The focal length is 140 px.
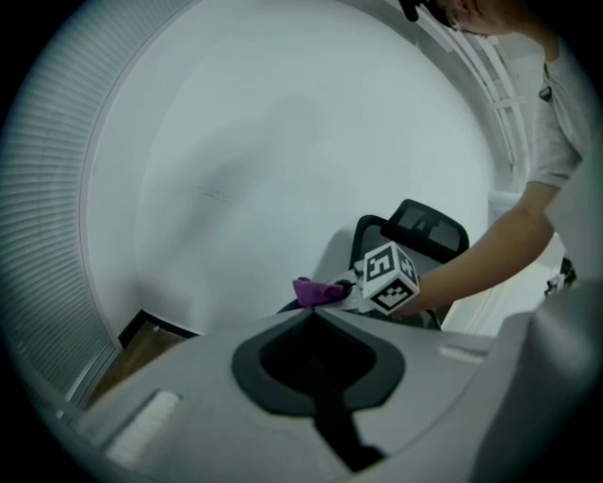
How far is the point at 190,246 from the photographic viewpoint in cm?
51.9

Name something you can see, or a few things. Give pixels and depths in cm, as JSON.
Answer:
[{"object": "cloth", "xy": [317, 291], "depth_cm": 28.7}]

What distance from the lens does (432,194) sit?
745 millimetres

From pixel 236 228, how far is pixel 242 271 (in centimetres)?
19.0

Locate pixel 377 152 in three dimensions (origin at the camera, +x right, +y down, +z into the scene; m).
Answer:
(0.362, -0.451, 0.600)

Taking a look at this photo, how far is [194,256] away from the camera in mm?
532

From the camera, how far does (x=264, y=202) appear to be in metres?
0.547

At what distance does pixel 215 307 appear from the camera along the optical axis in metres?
0.602

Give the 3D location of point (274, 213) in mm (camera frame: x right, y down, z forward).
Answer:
(-125, -115, 565)

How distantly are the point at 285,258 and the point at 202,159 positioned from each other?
0.542 m

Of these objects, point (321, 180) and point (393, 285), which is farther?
point (321, 180)

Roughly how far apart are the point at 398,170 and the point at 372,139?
0.223 m

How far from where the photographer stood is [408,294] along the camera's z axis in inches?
7.40

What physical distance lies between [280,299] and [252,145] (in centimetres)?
69.3

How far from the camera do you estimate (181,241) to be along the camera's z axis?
1.648 feet

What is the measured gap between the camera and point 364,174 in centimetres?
60.8

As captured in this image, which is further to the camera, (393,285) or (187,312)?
(187,312)
